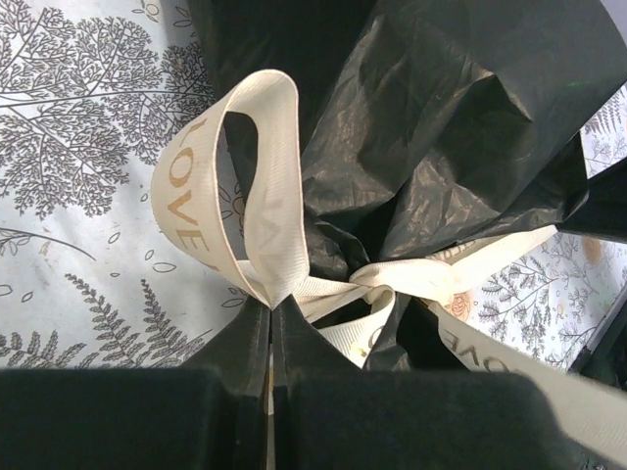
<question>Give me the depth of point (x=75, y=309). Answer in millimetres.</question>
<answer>About 150 mm</answer>
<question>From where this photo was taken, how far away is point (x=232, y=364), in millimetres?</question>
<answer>About 78 mm</answer>
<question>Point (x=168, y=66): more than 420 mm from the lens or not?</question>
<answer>No</answer>
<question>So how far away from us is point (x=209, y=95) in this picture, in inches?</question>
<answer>About 7.8 in</answer>
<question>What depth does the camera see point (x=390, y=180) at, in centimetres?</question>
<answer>About 17.4 cm</answer>
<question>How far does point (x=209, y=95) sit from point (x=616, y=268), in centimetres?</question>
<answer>About 45.9 cm</answer>
